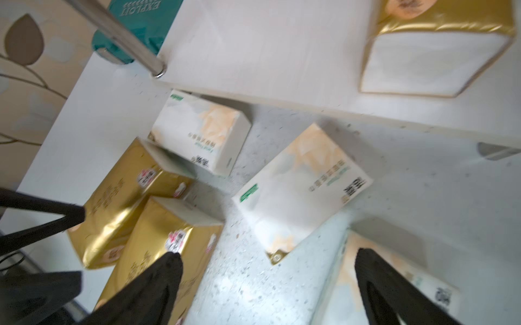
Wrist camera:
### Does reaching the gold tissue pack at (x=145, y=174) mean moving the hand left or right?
Left, judging by the image.

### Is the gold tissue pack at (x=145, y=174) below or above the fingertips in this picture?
The gold tissue pack at (x=145, y=174) appears above the fingertips in the picture.

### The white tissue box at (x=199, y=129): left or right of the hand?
Left!

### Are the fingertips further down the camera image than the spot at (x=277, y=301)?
No.

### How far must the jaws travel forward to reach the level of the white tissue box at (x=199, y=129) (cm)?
18.8 cm from the fingertips.

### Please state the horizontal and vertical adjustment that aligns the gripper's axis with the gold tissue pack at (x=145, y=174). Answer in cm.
It's 16.2 cm to the left and 3.9 cm down in the gripper's frame.

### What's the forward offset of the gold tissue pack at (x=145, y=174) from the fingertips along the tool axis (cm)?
Around 14.7 cm to go.

